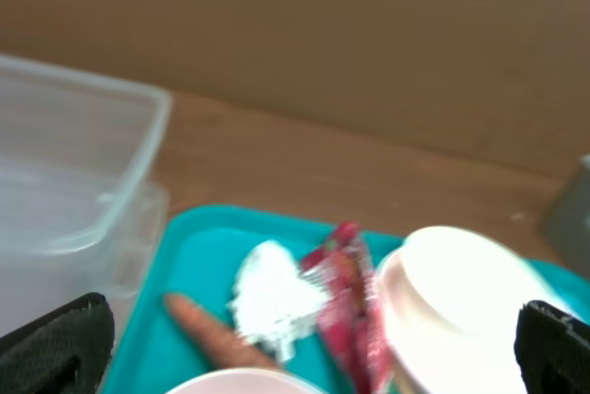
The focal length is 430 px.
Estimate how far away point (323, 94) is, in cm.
61.1
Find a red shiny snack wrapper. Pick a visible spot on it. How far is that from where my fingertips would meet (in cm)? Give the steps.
Where the fingertips would meet: pixel (312, 317), depth ≈ 9.5 cm
Red shiny snack wrapper: pixel (351, 328), depth ≈ 28.8 cm
Ahead = object depth - fingertip depth = 28.8 - 9.5 = 19.3 cm
Right of the fingertips ≈ 2.4 cm
Down from the fingertips ≈ 7.6 cm
Distance = √(ahead² + right² + down²) = √(19.3² + 2.4² + 7.6²) = 20.9 cm
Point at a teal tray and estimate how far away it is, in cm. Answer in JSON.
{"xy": [212, 235], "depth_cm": 35.8}
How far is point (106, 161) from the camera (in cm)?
35.8
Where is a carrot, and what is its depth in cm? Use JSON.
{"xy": [229, 354], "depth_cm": 24.5}
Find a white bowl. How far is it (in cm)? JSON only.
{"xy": [246, 380], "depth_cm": 21.1}
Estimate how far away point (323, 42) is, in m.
0.572
